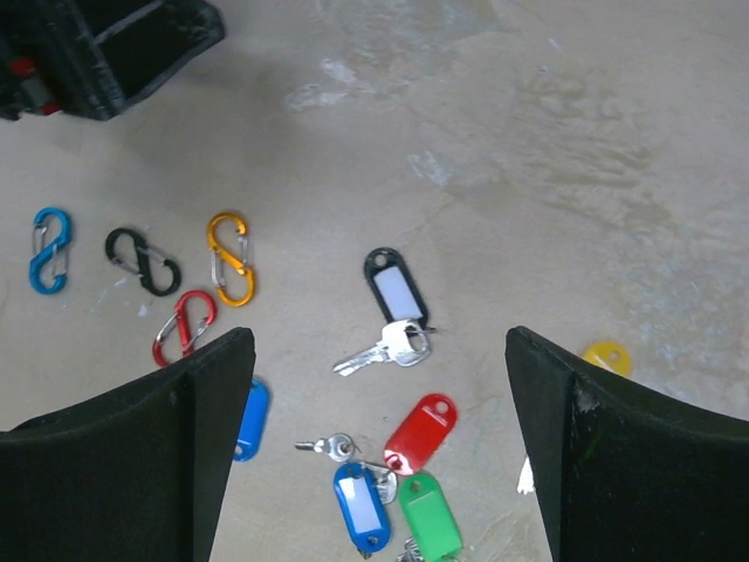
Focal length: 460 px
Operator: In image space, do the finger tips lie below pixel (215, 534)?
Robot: no
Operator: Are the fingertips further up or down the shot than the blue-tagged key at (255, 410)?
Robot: up
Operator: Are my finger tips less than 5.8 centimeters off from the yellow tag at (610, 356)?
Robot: no
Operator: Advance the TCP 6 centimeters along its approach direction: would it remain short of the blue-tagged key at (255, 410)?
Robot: no
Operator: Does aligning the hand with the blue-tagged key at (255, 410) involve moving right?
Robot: no
